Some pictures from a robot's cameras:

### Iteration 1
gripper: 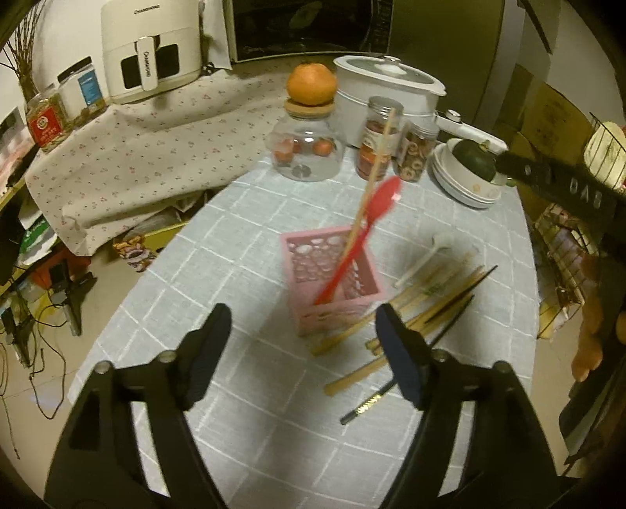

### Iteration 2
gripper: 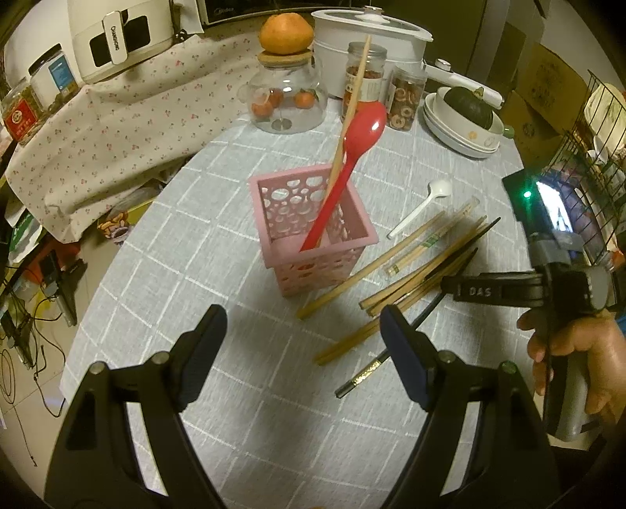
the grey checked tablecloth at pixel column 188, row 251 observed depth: 26 centimeters.
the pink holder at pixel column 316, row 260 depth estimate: 17 centimeters.
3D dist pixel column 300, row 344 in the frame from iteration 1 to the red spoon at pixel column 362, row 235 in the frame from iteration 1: 14 centimeters.
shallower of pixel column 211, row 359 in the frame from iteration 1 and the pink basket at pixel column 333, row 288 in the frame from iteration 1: Pixel column 211, row 359 in the frame from iteration 1.
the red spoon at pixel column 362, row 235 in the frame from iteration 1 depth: 21 centimeters.
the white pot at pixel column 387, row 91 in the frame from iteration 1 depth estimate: 33 centimeters.
